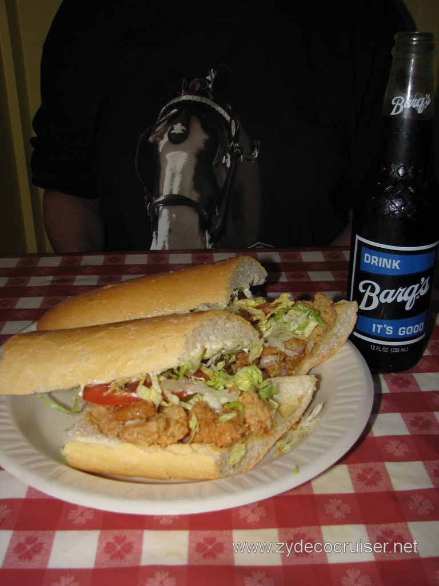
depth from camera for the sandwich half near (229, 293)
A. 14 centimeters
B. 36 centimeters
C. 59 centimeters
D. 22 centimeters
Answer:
C.
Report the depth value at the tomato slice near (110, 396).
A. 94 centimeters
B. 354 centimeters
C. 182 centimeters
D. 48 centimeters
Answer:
D.
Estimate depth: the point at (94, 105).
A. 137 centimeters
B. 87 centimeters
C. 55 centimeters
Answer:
B.
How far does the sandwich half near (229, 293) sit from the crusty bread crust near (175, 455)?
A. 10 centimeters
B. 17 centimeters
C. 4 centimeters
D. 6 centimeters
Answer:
B.
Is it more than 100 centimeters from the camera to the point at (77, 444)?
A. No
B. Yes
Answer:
A.
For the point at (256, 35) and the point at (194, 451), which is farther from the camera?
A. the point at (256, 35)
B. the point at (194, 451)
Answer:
A.
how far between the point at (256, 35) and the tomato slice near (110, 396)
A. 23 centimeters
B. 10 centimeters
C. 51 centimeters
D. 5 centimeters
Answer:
C.
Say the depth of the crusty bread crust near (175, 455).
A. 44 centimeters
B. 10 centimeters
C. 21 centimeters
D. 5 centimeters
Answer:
A.
